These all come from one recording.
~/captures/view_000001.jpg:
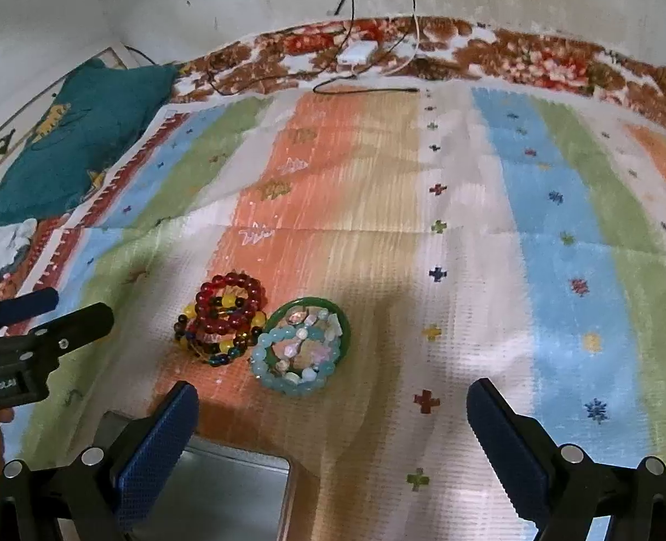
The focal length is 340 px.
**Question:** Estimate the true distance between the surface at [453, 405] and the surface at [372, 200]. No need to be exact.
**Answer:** I'd say 9 in.

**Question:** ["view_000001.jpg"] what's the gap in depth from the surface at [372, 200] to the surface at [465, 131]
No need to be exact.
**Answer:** Something like 3 in.

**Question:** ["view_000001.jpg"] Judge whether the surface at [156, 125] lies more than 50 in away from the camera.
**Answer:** no

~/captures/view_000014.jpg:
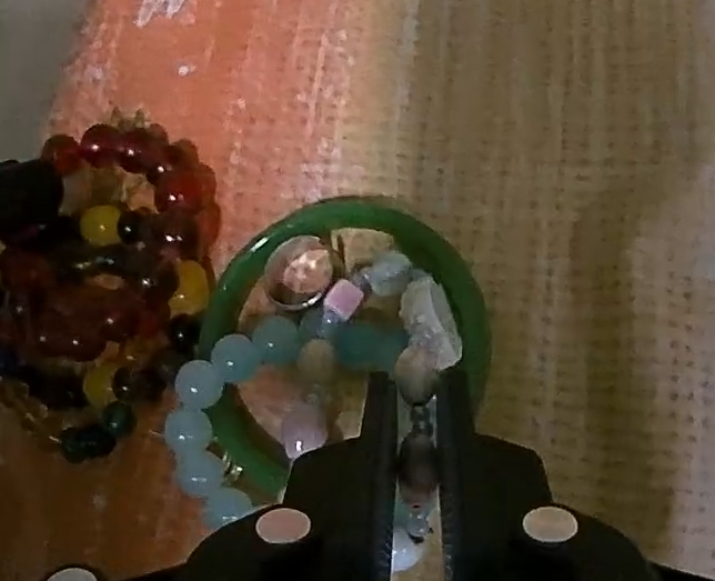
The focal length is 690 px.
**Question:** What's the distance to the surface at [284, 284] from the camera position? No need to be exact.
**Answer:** Close to 7 in.

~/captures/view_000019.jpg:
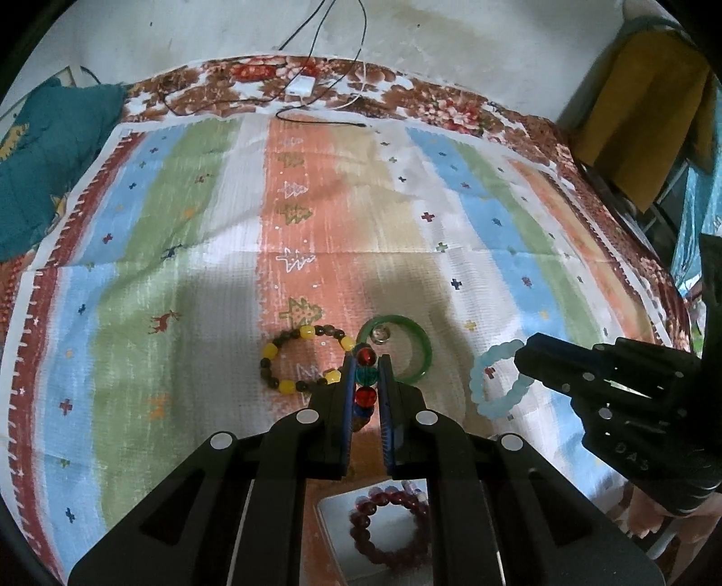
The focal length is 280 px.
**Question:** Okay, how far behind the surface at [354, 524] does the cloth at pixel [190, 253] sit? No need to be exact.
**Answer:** About 3 in.

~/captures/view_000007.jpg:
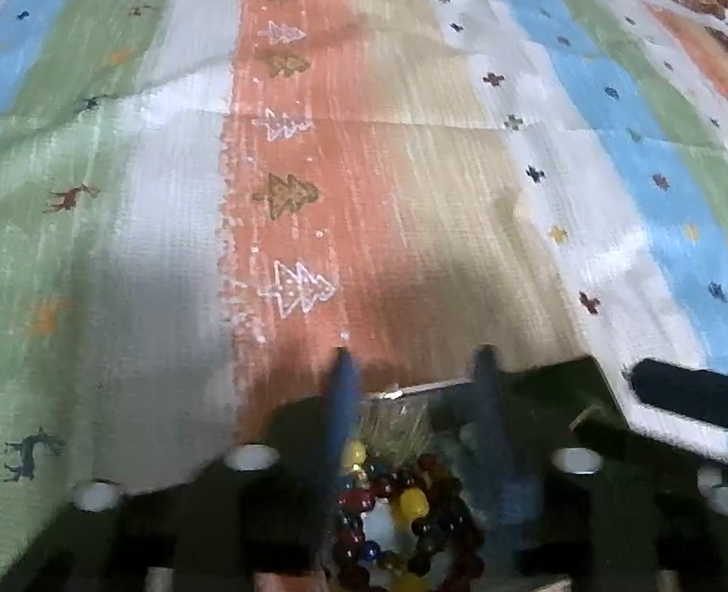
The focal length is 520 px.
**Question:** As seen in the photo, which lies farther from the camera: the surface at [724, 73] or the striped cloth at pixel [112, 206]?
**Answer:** I think the surface at [724, 73].

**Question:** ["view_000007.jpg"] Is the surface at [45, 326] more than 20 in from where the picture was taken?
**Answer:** no

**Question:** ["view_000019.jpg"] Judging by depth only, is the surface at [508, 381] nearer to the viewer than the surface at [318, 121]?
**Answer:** yes

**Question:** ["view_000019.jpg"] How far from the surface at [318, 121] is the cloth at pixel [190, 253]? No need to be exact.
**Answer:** Just about 16 in.

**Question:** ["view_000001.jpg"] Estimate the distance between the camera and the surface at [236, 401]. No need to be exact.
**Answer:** Depth: 10 in.

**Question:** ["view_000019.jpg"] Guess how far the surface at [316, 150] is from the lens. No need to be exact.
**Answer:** It's 17 in away.

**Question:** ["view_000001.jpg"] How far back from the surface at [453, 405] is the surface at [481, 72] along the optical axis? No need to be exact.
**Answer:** Approximately 15 in.

